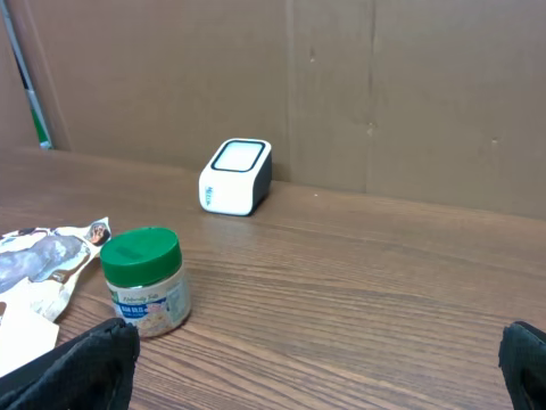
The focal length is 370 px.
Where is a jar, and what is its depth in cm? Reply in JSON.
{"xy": [146, 275], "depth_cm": 31.0}
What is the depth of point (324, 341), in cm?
34.0
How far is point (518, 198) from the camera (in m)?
0.573
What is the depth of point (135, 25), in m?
0.710
